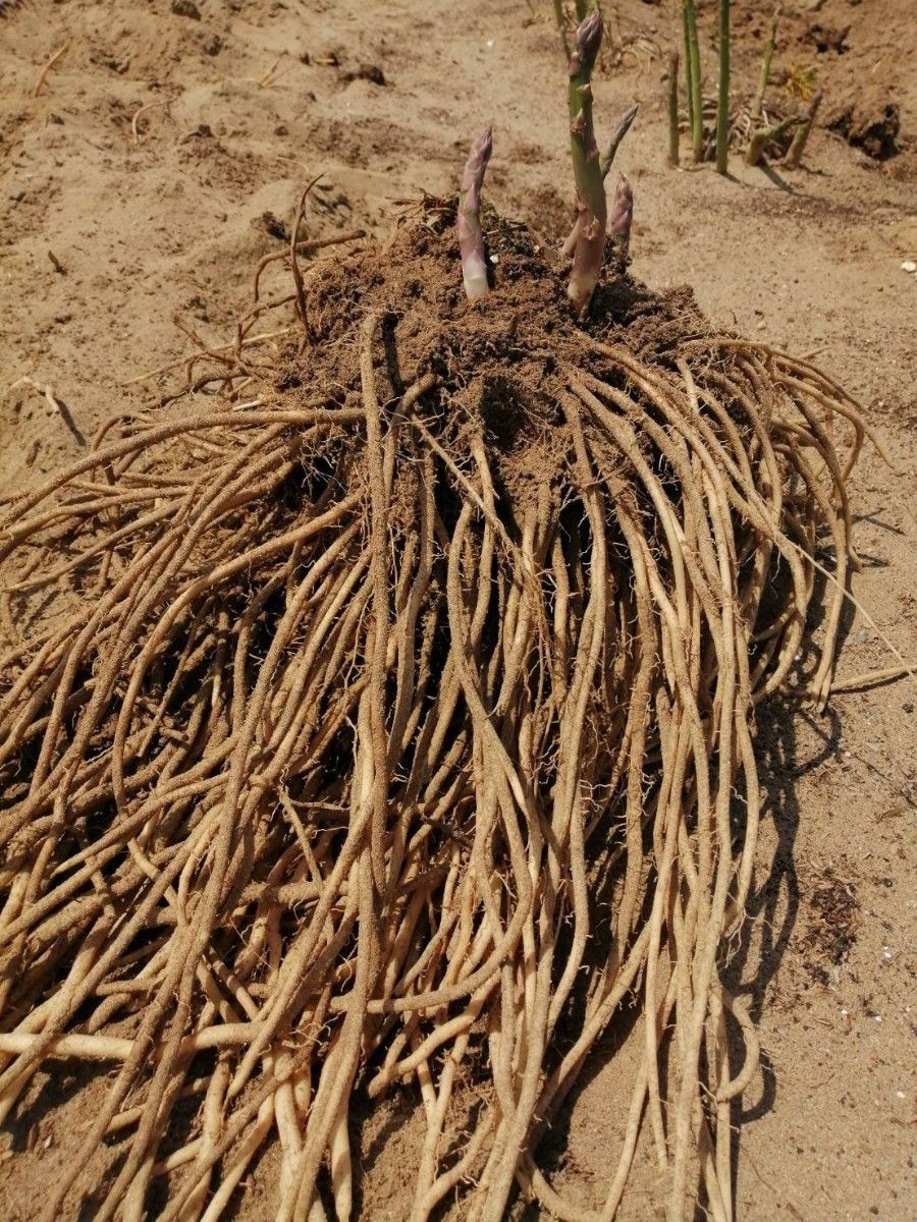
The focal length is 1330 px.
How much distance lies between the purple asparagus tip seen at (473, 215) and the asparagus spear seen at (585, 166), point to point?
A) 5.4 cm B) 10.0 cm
A
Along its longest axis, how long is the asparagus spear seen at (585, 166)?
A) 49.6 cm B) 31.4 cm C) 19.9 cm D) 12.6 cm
D
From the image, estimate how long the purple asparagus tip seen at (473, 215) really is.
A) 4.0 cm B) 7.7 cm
B
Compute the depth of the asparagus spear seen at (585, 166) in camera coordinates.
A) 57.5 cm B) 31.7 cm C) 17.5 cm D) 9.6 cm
A
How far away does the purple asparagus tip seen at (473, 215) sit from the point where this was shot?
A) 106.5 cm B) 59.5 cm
B
